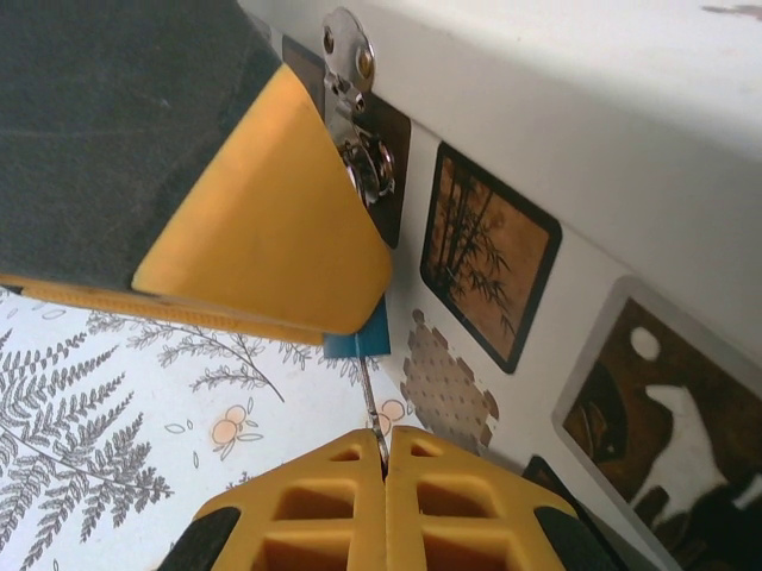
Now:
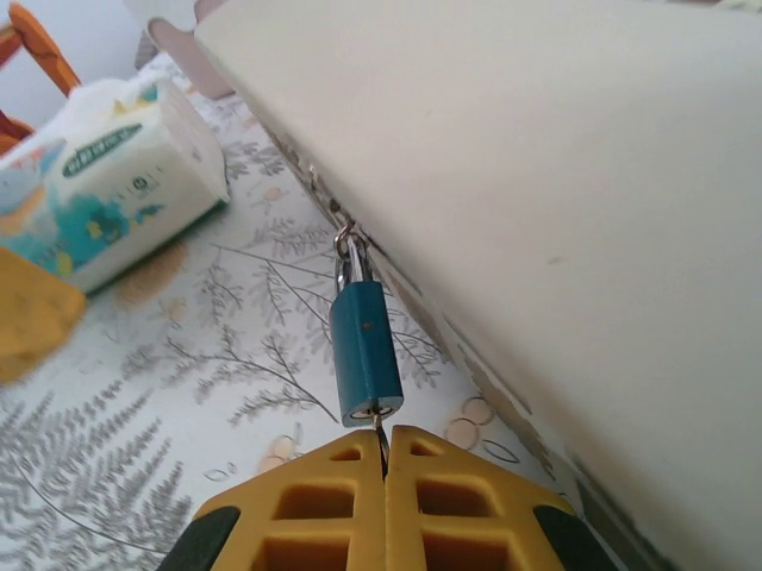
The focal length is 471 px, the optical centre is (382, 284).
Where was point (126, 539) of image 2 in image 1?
[87, 469]
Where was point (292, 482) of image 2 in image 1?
on the gripper
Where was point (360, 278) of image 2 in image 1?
moved
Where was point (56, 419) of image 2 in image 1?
[16, 357]
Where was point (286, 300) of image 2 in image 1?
hidden
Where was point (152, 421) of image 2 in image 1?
[118, 375]
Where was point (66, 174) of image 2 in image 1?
hidden
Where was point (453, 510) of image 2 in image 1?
on the gripper
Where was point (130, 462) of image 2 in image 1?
[93, 406]
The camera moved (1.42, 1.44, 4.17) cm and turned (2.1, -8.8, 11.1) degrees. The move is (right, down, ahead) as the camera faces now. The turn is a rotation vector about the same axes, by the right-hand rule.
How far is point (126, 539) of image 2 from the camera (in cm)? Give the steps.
Same point in image 1: (87, 469)
Lens distortion: small
With the camera's turn undone = (87, 469) rotated by (-2.1, 8.8, -11.1) degrees = (214, 519)
Disparity in x = 214 − 126 = 88 px
Pixels from centre = 214 − 382 = -168 px
Depth = (focal length × move right − pixels from centre × move ahead) / disparity = (471 × 1.42 − (-168) × 4.17) / 88 = (668.82 − (-700.56)) / 88 = 1369.38 / 88 = 15.6 cm
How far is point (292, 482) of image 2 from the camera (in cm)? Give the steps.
Same point in image 1: it moves with the camera, so can't triangulate
Depth by eye ≈ 7.2 cm
